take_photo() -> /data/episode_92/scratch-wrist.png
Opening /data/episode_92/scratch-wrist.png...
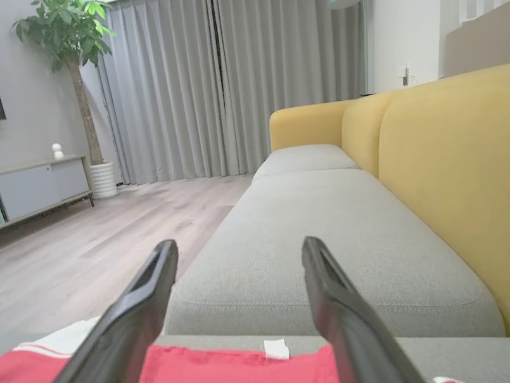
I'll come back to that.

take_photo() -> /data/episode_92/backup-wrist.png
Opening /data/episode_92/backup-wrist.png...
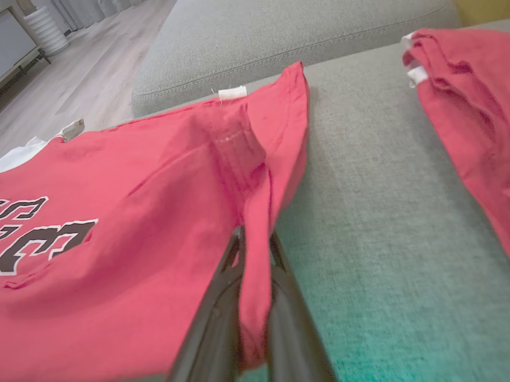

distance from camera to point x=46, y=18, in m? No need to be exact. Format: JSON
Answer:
{"estimate_m": 2.5}
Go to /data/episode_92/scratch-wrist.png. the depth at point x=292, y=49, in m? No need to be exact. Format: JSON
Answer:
{"estimate_m": 3.5}
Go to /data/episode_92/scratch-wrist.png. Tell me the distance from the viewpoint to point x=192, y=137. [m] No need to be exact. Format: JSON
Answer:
{"estimate_m": 3.8}
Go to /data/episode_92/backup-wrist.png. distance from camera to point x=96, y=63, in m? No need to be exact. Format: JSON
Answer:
{"estimate_m": 2.0}
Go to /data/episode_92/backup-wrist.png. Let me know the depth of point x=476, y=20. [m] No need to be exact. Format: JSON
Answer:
{"estimate_m": 0.4}
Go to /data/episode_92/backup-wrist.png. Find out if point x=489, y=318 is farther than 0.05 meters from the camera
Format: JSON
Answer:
{"estimate": true}
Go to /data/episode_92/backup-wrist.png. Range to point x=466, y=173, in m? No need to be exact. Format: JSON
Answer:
{"estimate_m": 0.1}
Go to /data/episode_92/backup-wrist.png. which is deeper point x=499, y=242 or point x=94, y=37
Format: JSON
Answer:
{"estimate": "point x=94, y=37"}
